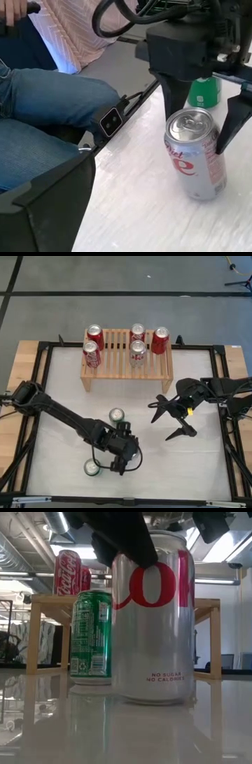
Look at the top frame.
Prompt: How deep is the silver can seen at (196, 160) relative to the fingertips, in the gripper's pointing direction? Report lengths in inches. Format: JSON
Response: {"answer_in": 4.8}

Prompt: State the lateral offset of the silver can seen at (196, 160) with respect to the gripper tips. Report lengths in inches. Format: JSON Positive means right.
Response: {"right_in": 1.4}

